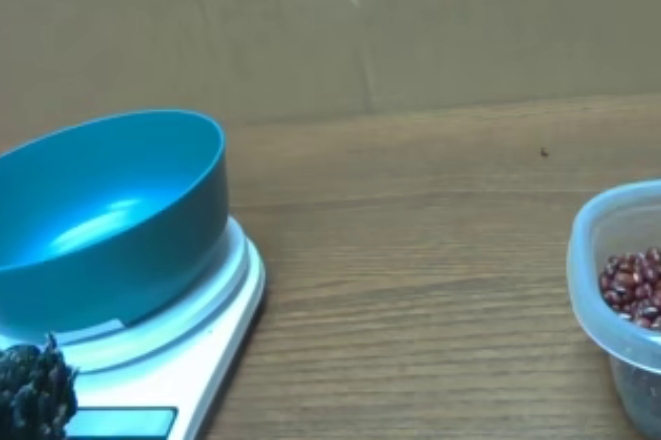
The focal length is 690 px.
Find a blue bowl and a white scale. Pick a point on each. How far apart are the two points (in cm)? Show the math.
Blue bowl: at (81, 272), depth ≈ 31.2 cm
White scale: at (150, 365), depth ≈ 34.7 cm
Gap across the image ≈ 5.8 cm
Depth gap = 34.7 − 31.2 = 3.5 cm
Total distance = √(gap across the image² + depth gap²) = √(5.8² + 3.5²) = 6.8 cm
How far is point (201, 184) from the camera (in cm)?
34.8
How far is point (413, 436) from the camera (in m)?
0.31
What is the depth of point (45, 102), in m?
0.71
